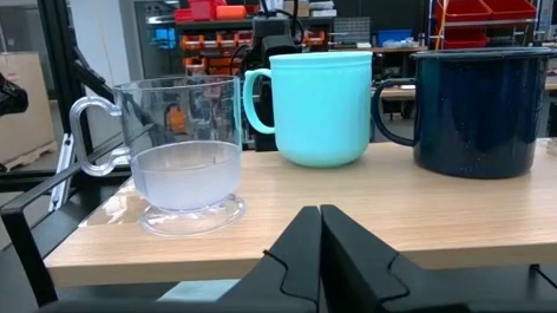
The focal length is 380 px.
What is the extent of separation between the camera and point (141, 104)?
0.693 ft

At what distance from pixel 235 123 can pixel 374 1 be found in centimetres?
387.4

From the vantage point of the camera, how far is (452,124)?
0.293 meters

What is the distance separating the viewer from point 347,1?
3698 mm

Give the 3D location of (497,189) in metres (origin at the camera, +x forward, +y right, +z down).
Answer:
(0.272, 0.158, 0.024)

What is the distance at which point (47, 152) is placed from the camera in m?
3.612

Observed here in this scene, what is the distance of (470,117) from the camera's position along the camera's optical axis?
28.4cm

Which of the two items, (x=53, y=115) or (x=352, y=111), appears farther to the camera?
(x=53, y=115)

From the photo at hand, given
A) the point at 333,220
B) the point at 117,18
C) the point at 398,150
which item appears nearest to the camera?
the point at 333,220

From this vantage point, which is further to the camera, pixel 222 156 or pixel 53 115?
pixel 53 115

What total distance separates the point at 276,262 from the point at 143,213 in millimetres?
207

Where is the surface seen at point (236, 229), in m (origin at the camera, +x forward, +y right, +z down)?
(0.229, -0.025, 0.044)

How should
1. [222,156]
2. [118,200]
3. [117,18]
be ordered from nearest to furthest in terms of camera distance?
[222,156]
[118,200]
[117,18]

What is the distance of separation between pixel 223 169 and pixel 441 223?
0.135 metres

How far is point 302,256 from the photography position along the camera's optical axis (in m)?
0.073

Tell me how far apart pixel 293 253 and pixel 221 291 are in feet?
1.153

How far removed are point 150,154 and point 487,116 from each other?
0.781 ft

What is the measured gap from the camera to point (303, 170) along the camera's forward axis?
326 millimetres

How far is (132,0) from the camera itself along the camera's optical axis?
4.221 m

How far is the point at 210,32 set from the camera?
2360mm

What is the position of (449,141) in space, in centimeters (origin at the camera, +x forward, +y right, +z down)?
(29.7, 13.4, -1.2)

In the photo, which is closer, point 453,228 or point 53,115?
point 453,228

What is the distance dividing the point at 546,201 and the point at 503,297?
0.190 m
